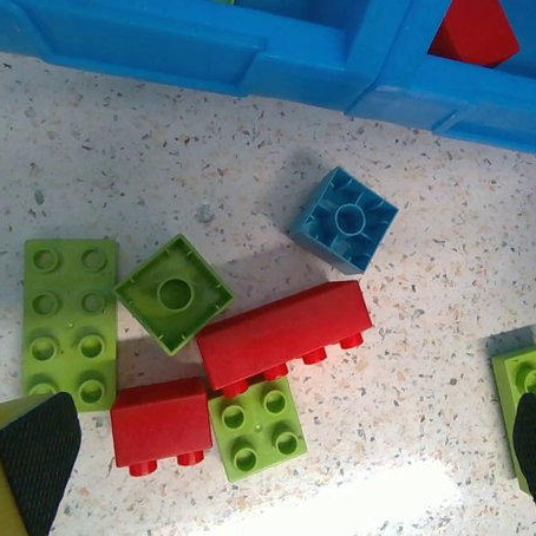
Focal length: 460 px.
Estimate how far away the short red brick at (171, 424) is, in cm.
14.6
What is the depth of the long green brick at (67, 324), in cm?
15.7
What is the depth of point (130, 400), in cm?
15.7
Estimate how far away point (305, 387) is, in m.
0.20
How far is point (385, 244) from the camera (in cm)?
21.3
